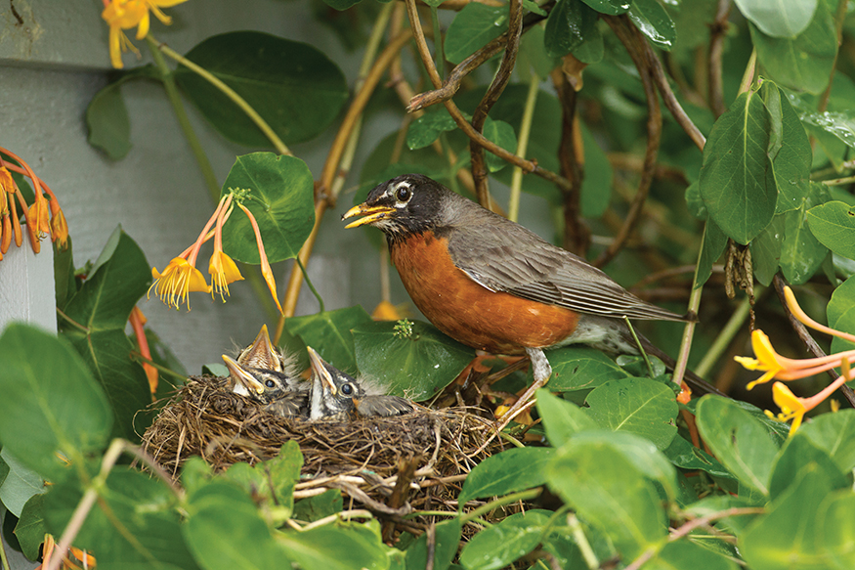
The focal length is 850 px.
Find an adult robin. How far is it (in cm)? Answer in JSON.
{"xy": [500, 280], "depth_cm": 47.8}
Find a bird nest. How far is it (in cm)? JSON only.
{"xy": [330, 447], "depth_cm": 39.3}
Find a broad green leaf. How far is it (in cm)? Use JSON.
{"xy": [109, 328], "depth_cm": 46.1}
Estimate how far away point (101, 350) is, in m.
0.46
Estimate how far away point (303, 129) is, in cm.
56.7
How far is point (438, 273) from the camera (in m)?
0.48
